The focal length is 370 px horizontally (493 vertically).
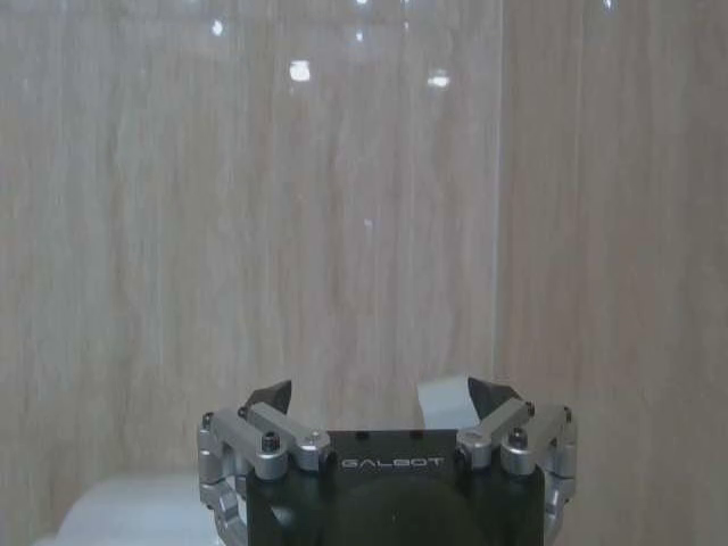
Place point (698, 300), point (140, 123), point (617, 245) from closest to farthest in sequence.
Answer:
point (698, 300) < point (617, 245) < point (140, 123)

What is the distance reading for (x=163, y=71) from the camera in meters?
0.661

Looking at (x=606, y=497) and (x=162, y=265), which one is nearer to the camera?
(x=606, y=497)

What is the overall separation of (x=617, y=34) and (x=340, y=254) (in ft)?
1.496

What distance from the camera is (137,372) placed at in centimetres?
68.7

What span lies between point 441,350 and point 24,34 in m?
0.868

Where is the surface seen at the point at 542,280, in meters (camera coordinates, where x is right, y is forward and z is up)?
(0.248, 0.517, -0.002)

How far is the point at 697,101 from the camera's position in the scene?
286 mm

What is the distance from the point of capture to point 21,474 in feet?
2.268

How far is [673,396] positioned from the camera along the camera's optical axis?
0.299 meters

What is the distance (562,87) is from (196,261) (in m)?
0.622

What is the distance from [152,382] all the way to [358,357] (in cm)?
38.7

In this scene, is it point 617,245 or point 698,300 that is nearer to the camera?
point 698,300

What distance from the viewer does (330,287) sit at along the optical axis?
68.1 cm

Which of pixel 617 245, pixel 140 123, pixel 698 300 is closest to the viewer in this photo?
pixel 698 300

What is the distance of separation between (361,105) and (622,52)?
0.404 metres

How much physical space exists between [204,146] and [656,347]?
0.685 m

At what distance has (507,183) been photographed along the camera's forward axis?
63.8 cm

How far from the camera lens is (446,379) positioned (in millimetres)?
647

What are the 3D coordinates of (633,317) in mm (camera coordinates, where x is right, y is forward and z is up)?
(253, 345, -28)

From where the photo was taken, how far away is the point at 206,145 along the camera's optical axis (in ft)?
2.184

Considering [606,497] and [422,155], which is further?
[422,155]

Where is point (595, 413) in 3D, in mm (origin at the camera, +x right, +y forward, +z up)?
(249, 395, -110)
